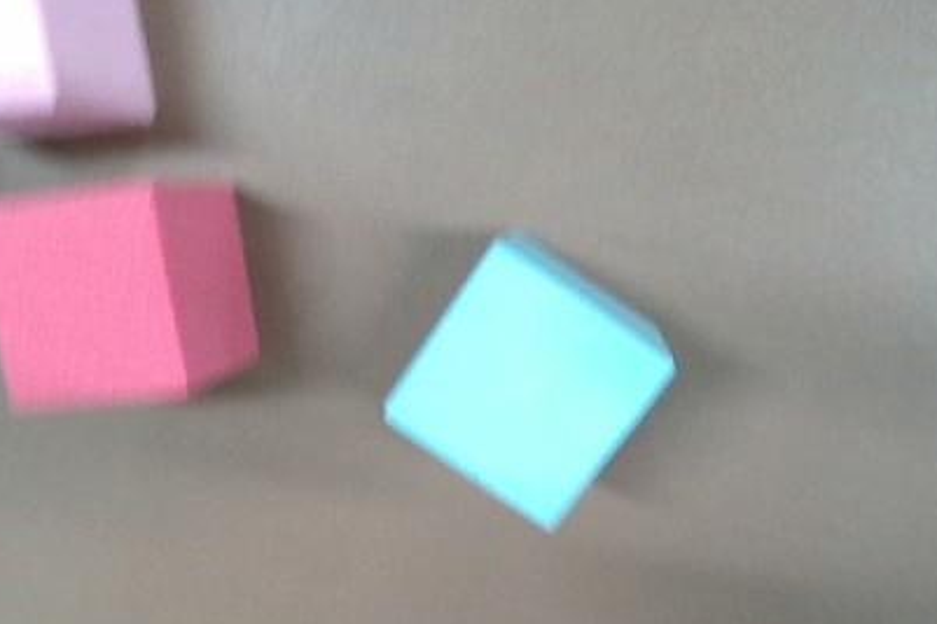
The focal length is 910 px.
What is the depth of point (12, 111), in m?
0.251
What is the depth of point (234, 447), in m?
0.332
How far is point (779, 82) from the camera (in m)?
0.273
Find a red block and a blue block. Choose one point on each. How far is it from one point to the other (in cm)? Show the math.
Red block: pixel (118, 290), depth ≈ 26.0 cm
Blue block: pixel (538, 368), depth ≈ 24.7 cm
Offset across the image ≈ 12.2 cm
Depth offset = 26.0 − 24.7 = 1.3 cm
Distance = √(offset across the image² + depth offset²) = √(12.2² + 1.3²) = 12.3 cm
